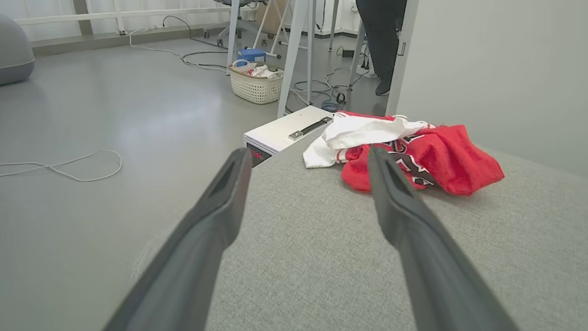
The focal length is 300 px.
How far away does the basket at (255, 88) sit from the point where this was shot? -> about 142.9 centimeters
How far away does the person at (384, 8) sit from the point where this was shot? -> about 128.6 centimeters
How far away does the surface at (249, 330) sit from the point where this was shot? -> about 24.2 centimeters
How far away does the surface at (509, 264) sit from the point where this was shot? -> about 27.2 centimeters
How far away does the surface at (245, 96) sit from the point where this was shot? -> about 149.3 centimeters
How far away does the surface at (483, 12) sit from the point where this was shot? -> about 57.6 centimeters
